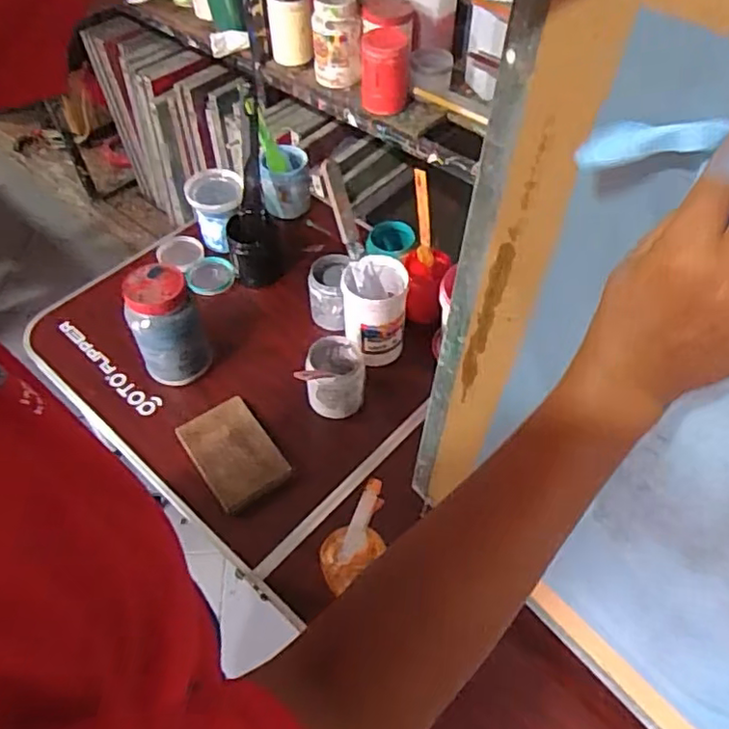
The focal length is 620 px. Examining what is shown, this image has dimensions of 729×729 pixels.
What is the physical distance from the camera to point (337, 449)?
867 mm

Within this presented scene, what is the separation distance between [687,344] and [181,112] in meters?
1.519

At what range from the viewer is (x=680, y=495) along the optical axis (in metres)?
0.439

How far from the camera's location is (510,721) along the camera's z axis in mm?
676

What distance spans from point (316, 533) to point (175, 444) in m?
0.258

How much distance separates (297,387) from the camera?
3.115 ft

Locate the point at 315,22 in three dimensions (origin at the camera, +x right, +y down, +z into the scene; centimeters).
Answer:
(-9.6, -67.1, 121.2)

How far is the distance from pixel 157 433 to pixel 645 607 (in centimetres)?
67.3

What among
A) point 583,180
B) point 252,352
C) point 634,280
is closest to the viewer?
point 634,280

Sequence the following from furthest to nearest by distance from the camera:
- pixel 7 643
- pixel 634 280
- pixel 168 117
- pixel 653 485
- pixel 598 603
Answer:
pixel 168 117, pixel 598 603, pixel 653 485, pixel 634 280, pixel 7 643

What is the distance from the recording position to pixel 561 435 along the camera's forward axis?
32.4 cm

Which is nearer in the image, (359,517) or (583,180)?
(583,180)

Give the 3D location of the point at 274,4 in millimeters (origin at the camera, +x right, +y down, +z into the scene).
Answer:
(-184, -733, 1257)

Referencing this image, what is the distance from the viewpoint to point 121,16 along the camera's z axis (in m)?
1.650

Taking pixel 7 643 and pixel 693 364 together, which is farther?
pixel 693 364

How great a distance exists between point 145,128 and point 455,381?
4.659 ft

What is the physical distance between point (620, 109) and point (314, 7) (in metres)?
1.059

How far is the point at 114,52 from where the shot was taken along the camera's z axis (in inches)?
63.70

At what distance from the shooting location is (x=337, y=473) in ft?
2.765

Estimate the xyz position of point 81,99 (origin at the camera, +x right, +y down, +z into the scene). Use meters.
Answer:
(-0.927, -0.867, 2.023)

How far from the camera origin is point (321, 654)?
1.016 feet

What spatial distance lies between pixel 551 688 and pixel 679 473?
1.282ft

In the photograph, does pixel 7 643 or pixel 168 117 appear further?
pixel 168 117
